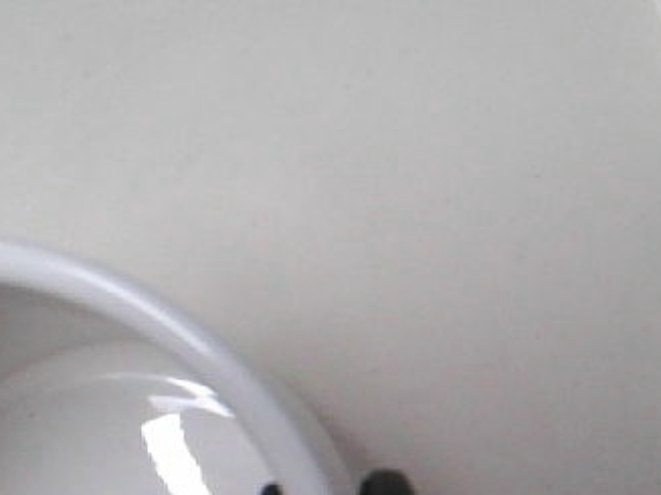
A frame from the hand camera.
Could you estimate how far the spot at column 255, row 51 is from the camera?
224 millimetres
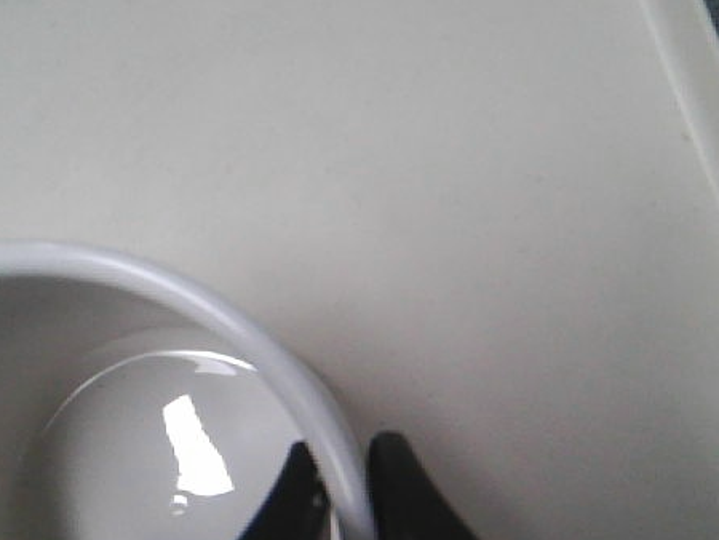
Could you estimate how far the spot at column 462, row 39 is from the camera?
203 millimetres
